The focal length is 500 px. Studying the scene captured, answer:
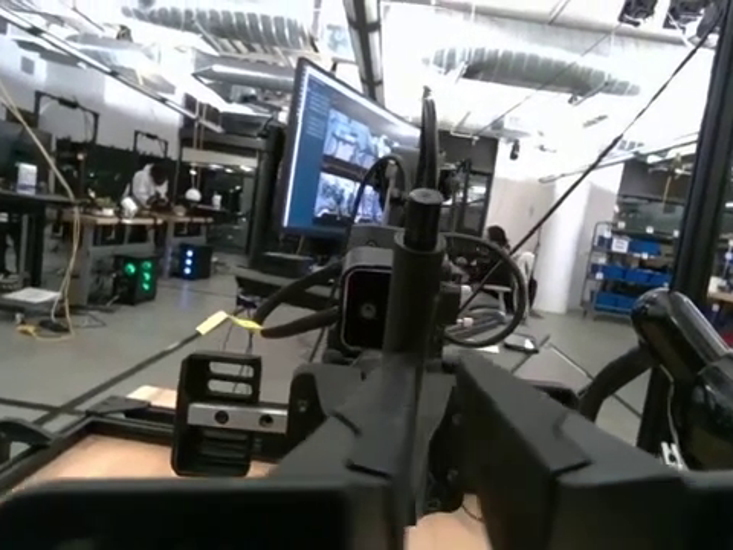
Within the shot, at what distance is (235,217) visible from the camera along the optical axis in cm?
575.1

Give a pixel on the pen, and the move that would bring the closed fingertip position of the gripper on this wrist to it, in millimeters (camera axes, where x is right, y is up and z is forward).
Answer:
(414, 294), offset (-3, 16, 3)

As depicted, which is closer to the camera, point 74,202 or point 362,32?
point 362,32

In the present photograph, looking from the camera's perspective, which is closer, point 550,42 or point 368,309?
point 368,309

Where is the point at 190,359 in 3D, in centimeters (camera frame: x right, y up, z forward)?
(-8.3, -4.0, 23.6)

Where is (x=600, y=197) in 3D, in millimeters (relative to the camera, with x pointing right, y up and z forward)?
(2561, 841, 5304)

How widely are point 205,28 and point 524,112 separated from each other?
10.428ft

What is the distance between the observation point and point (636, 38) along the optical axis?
3909 mm

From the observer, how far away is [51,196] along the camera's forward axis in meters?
3.70

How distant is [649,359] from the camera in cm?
47.1

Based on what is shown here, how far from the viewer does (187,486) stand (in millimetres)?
36

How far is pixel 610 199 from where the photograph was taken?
5.30 m

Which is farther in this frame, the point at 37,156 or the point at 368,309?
the point at 37,156

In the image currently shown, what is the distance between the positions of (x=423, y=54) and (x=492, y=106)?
119.9 cm

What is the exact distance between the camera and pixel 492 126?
5.13 meters

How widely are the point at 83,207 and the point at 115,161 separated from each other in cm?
72.2

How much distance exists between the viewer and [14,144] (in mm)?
3727

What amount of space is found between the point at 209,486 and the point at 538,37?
462.5 centimetres
